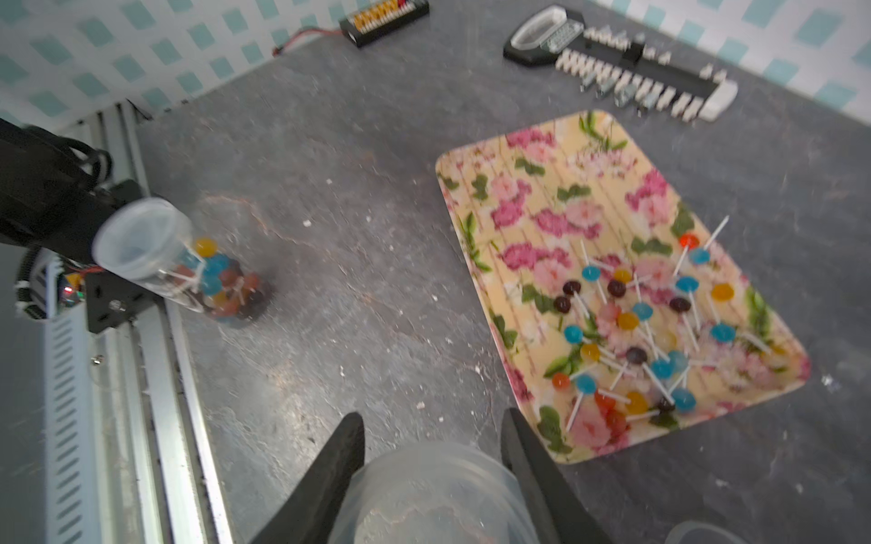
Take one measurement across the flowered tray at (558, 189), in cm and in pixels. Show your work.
Actual size: about 30.5 cm
Edges: (566, 116), (680, 428)
Size in the image = sqrt((680 - 566)^2 + (428 - 116)^2) = 332 px
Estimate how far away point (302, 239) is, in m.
0.34
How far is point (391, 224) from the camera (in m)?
0.34
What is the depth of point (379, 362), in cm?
27.1
